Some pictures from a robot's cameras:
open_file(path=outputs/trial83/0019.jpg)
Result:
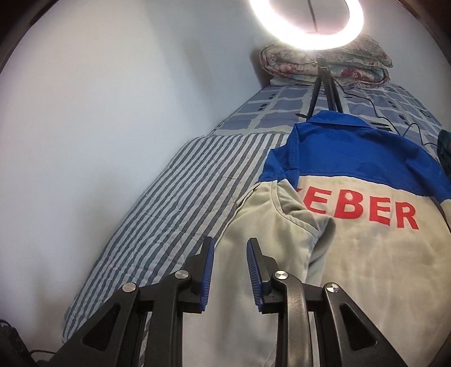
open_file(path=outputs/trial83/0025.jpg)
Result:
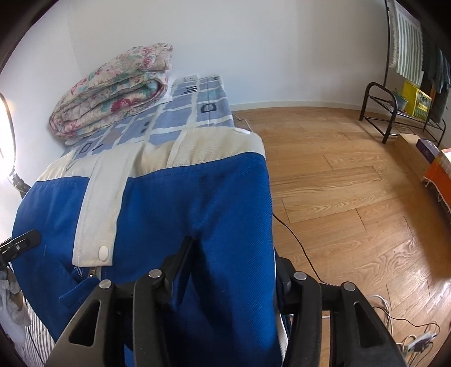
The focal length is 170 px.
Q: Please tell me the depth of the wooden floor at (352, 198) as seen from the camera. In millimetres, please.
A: 589
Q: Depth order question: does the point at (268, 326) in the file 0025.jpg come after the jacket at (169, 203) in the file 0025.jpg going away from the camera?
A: No
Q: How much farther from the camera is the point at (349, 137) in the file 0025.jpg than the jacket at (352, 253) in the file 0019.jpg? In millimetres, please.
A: 681
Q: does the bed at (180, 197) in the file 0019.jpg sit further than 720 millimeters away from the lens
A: No
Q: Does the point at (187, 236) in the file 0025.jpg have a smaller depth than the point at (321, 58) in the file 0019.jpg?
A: Yes
